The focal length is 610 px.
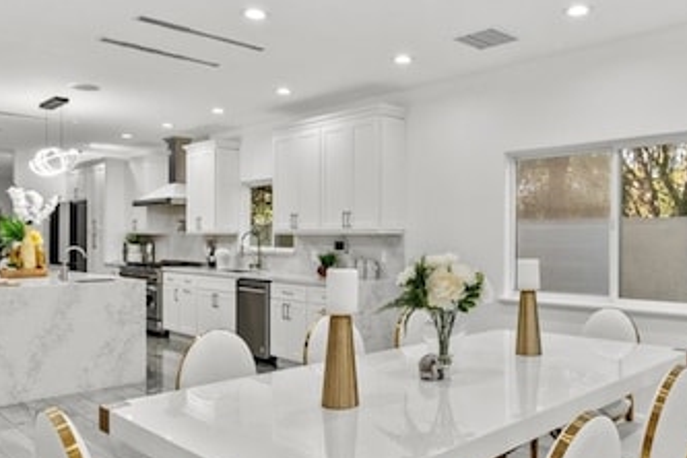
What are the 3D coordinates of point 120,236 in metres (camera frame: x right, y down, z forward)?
(-3.21, 0.11, 9.36)

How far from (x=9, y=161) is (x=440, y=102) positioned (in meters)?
9.78

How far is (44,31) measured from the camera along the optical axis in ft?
14.1

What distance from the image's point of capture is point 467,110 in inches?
200

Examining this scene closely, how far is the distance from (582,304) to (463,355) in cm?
188

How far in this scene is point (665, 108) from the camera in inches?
150

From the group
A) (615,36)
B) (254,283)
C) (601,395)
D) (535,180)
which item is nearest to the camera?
(601,395)

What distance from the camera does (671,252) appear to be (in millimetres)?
3917

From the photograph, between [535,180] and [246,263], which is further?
[246,263]

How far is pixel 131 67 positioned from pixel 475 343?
366 centimetres

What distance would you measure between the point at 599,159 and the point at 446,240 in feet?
4.74

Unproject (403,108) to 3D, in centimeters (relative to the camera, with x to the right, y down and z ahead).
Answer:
(57, -111, 560)

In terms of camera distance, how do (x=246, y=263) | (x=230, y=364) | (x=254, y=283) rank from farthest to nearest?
(x=246, y=263)
(x=254, y=283)
(x=230, y=364)

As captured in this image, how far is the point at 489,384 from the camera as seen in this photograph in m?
2.23

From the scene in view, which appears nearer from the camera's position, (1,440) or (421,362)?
(421,362)

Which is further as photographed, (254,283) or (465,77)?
(254,283)

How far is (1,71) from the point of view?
5393 mm

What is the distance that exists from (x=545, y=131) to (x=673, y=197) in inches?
40.6

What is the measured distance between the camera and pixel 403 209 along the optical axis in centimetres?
557

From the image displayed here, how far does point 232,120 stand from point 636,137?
463 centimetres

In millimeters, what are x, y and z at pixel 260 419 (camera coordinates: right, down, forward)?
(-238, 572, 1871)

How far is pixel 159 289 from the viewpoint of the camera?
26.5ft

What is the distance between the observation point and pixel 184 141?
8375mm
